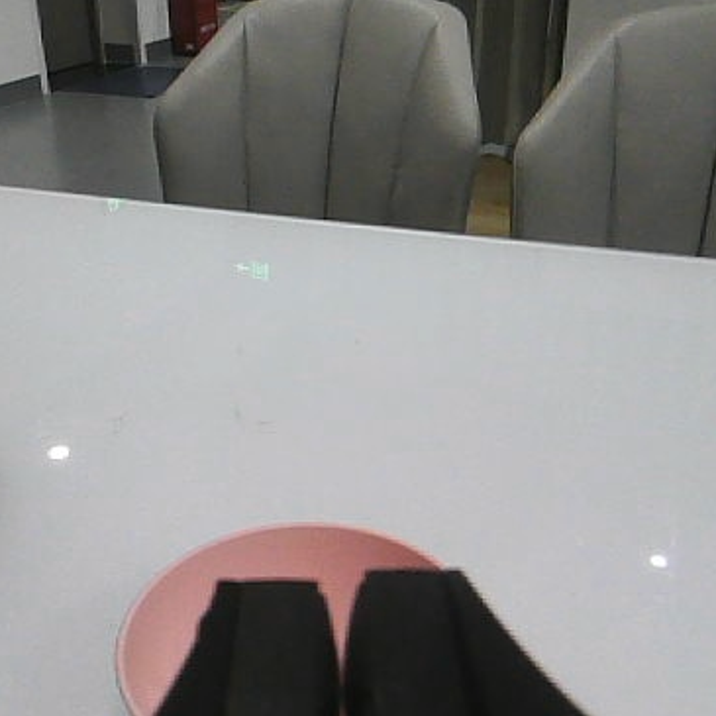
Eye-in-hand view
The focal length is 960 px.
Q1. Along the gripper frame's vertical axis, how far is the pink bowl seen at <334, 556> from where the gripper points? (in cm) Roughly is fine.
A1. Move the gripper 14cm down.

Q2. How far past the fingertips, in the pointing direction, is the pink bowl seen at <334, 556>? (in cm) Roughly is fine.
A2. Around 26cm forward.

